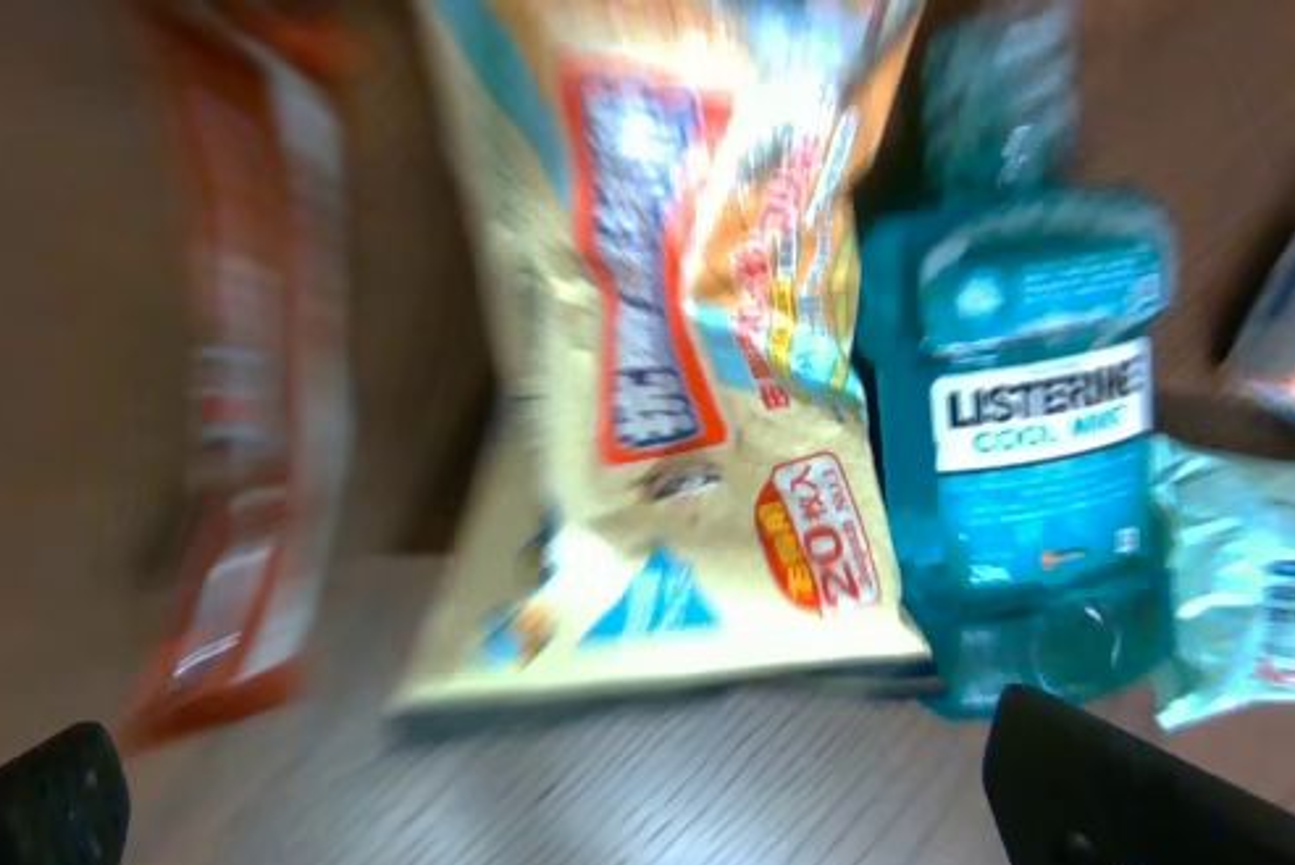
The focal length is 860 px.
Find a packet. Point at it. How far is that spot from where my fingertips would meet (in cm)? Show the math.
Where the fingertips would meet: pixel (528, 782), depth ≈ 9.5 cm
Packet: pixel (1270, 521), depth ≈ 22.2 cm
Ahead = object depth - fingertip depth = 22.2 - 9.5 = 12.7 cm
Right of the fingertips ≈ 19.5 cm
Down from the fingertips ≈ -2.1 cm
Straight-line distance = √(ahead² + right² + down²) = √(12.7² + 19.5² + (-2.1)²) = 23.4 cm
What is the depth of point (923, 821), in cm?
26.0
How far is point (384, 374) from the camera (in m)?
0.209
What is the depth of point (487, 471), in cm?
21.8
